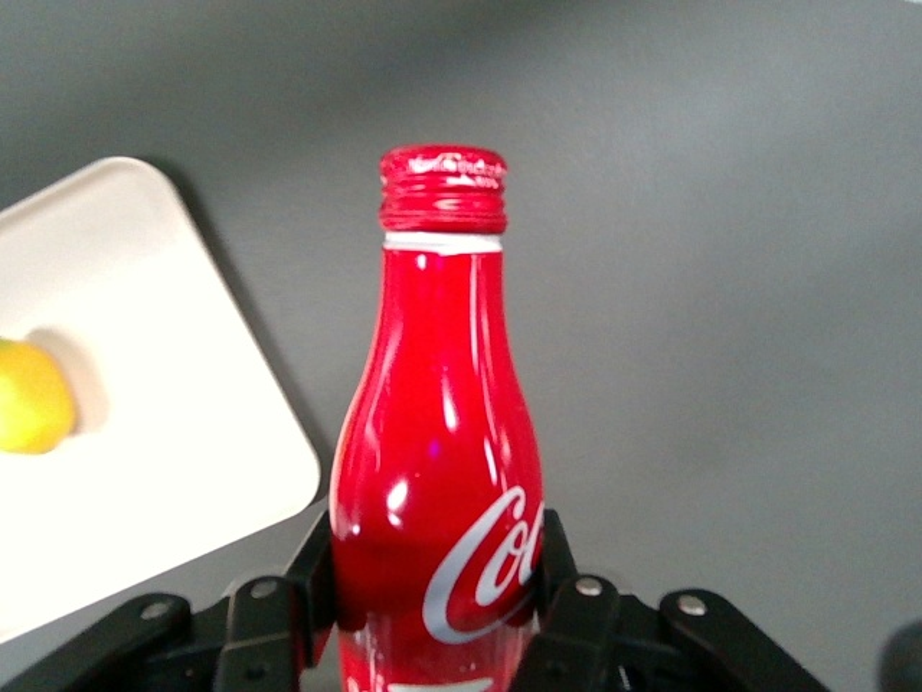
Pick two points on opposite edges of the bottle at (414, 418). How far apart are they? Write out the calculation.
Actual size ≈ 3.9 cm
Opposite edges: (346, 418), (529, 418)
Apparent size = 529 − 346 = 183 px
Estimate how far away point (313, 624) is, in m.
0.115
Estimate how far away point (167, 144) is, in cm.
36.5
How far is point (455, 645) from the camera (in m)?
0.112
